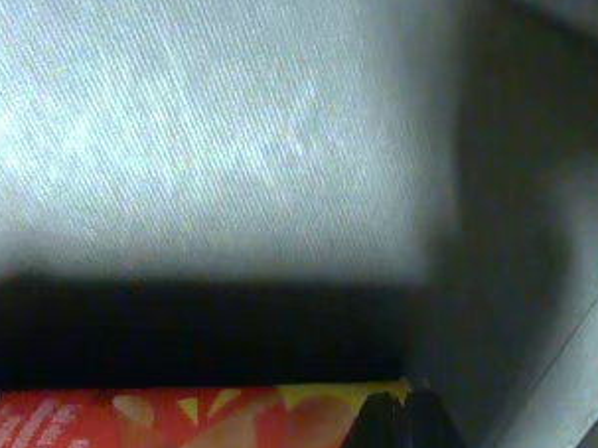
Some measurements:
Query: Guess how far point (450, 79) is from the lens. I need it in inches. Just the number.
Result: 4.6
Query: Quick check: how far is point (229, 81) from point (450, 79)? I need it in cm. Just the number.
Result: 4.1
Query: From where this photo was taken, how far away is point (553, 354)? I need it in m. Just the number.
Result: 0.142
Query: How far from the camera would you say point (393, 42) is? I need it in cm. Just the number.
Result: 11.6
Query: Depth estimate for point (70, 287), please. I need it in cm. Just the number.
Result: 14.0
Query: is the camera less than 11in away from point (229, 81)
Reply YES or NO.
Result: YES
